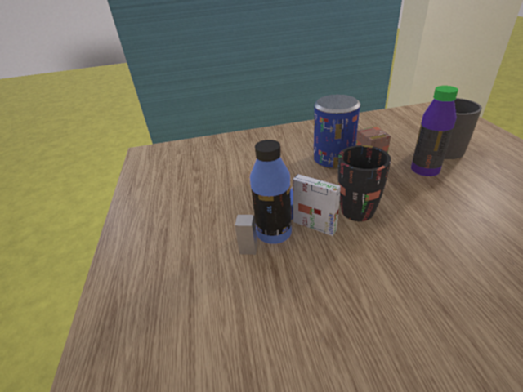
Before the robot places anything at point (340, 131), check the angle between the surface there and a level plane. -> 90 degrees
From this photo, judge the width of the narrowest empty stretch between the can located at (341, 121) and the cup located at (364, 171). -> 82 millimeters
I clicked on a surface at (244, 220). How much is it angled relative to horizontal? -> 1 degree
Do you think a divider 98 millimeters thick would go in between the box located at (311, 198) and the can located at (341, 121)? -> Yes
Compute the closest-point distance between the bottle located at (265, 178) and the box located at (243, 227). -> 8 millimeters
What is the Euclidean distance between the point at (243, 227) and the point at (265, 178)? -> 67 millimeters
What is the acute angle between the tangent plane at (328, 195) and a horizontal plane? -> 90 degrees
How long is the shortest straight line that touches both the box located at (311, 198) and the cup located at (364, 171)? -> 21 millimeters
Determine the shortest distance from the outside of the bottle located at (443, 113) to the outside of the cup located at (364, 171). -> 114 millimeters
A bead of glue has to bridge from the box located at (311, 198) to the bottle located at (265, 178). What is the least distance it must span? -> 8 millimeters
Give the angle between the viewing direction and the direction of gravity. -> 53 degrees
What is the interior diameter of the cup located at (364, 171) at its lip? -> 57 millimeters
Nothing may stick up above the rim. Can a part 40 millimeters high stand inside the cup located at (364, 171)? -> Yes
